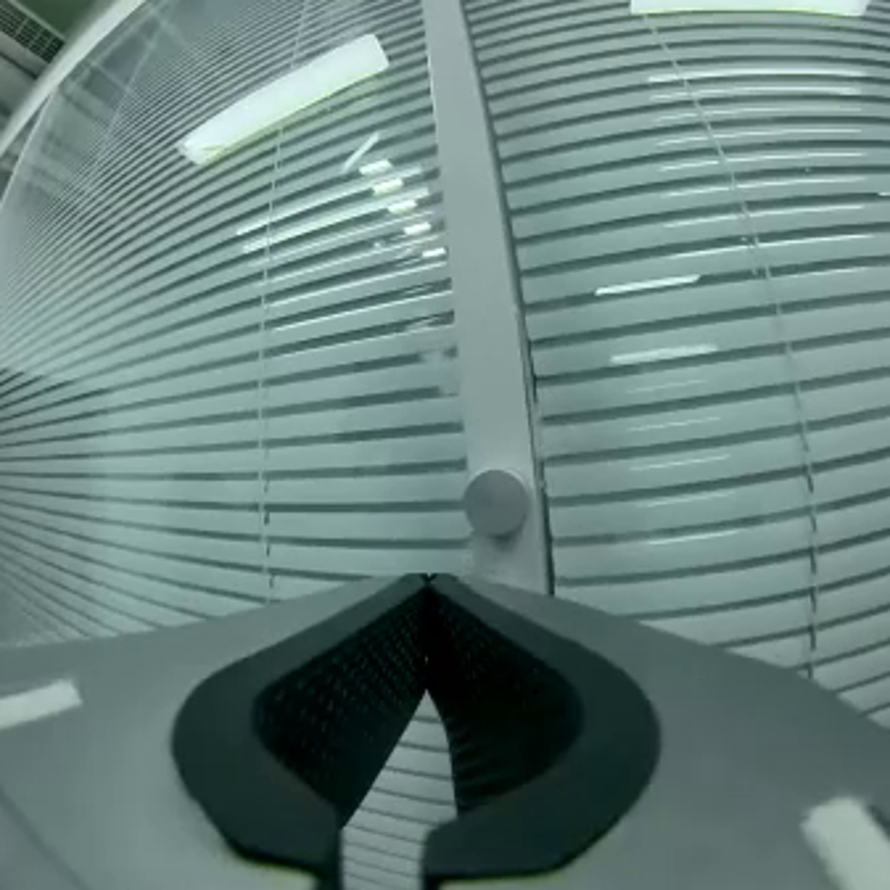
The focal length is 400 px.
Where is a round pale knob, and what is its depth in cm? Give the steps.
Position in the image: (495, 503)
Endpoints: (496, 468), (496, 542)
Span in the image = 542 - 468 = 74 px
Actual span ≈ 3.4 cm
Distance = focal length · actual span / span in the image = 400 · 3.4 / 74 = 18.4 cm
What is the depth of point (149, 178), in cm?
39.4
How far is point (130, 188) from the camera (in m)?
0.408
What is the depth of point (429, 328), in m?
0.247
